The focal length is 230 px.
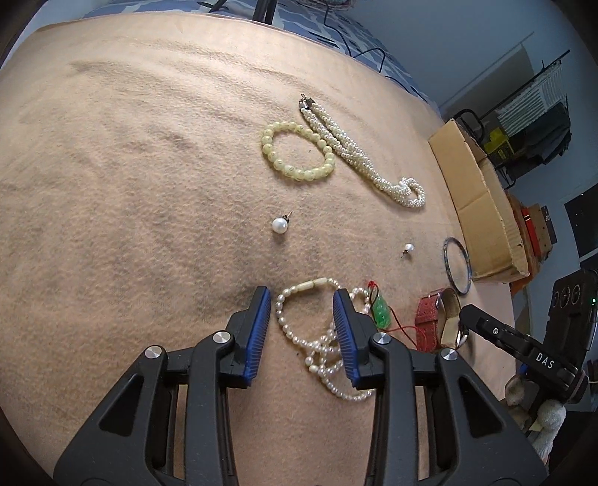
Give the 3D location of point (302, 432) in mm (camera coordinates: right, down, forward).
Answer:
(2, 108, 93)

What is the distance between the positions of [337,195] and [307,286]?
0.242ft

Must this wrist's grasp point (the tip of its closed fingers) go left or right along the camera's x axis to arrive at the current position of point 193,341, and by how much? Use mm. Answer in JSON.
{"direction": "left", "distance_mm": 49}

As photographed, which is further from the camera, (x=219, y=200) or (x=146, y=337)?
(x=219, y=200)

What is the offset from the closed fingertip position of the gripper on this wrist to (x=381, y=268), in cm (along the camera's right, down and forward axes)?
(6.0, -1.1, 3.0)

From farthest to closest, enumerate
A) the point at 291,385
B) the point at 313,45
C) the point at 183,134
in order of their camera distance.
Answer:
1. the point at 313,45
2. the point at 183,134
3. the point at 291,385

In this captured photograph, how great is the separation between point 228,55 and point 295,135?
0.127 metres

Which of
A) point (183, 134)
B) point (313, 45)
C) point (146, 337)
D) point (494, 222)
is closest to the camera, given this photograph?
point (146, 337)

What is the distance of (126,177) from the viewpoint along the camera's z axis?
0.099 m

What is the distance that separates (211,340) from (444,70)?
2143 mm

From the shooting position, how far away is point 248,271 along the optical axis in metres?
0.116

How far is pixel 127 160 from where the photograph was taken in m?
0.102

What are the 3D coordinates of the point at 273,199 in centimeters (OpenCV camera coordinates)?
(-1.6, -2.3, 13.9)

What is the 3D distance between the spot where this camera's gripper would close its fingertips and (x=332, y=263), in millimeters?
30

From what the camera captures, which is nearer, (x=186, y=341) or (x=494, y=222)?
(x=186, y=341)

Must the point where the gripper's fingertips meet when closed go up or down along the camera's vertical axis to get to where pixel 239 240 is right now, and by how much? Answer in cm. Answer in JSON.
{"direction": "up", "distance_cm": 3.3}

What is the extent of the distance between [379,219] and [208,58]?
0.728 feet

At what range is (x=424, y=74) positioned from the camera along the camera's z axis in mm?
1285

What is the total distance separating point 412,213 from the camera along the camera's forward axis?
209 mm

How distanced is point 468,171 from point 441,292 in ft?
0.658

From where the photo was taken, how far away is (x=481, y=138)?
4.034 feet

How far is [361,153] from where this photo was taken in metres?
0.184

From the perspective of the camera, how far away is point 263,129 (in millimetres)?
158

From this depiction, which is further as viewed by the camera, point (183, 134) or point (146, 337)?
point (183, 134)

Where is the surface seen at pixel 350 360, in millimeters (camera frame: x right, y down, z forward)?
(19, 45, 74)

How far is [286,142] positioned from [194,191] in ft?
0.267

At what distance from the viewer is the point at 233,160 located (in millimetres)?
136
